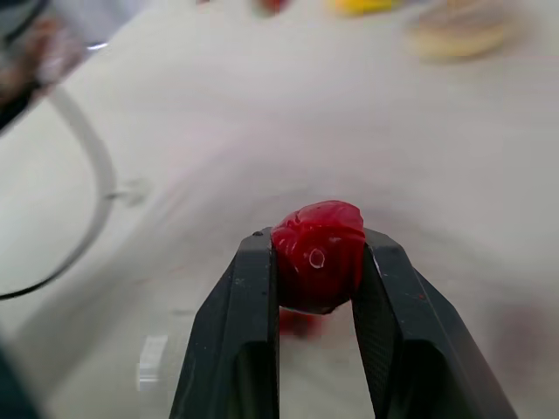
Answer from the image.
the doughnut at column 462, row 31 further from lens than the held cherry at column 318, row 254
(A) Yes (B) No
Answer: (A) Yes
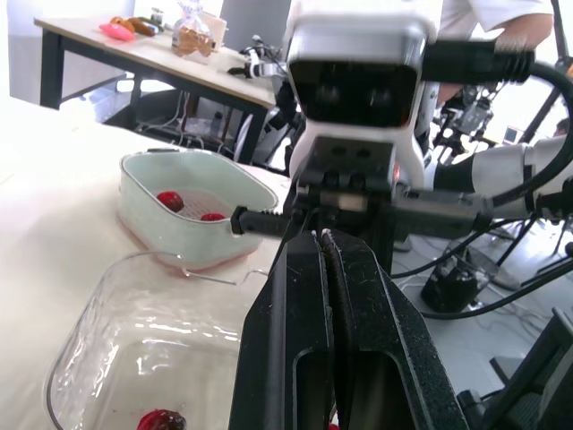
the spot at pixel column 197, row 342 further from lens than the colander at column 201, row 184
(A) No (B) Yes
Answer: (A) No
